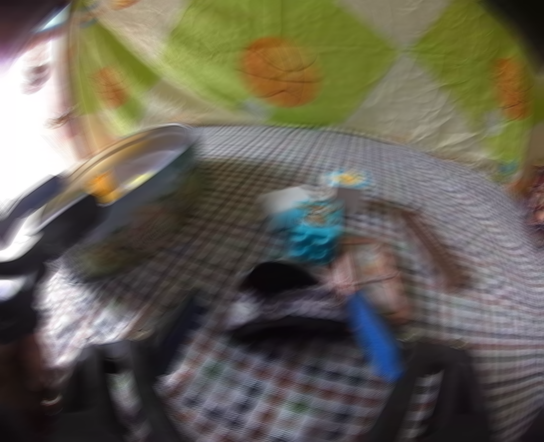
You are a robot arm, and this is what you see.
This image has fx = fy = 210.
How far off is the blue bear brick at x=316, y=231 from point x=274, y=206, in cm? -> The vector from point x=274, y=206 to the blue bear brick at x=316, y=231 has a length of 5 centimeters.
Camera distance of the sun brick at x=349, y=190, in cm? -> The sun brick at x=349, y=190 sits 19 centimeters from the camera.
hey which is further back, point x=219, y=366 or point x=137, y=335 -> Of point x=219, y=366 and point x=137, y=335, the more distant from the viewpoint is point x=219, y=366.
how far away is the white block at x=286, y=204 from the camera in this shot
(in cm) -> The distance between the camera and the white block at x=286, y=204 comes out to 18 centimeters.
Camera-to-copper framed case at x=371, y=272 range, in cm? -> Seen from the camera, the copper framed case at x=371, y=272 lies at a depth of 13 centimeters.
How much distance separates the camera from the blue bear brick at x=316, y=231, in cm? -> From where the picture was taken, the blue bear brick at x=316, y=231 is about 14 centimeters away.
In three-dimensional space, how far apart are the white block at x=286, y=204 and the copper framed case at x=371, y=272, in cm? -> A straight line from the white block at x=286, y=204 to the copper framed case at x=371, y=272 would be 9 centimeters long.
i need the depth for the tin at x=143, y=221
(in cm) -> The z-distance from the camera to the tin at x=143, y=221 is 15 centimeters.
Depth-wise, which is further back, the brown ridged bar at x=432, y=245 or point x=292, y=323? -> Measured from the camera, the farther of the brown ridged bar at x=432, y=245 and point x=292, y=323 is the brown ridged bar at x=432, y=245.
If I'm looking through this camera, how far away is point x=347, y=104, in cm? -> The distance from the camera to point x=347, y=104 is 33 centimeters.
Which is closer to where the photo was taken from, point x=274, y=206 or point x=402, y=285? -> In the depth comparison of point x=274, y=206 and point x=402, y=285, the closer one is point x=402, y=285.
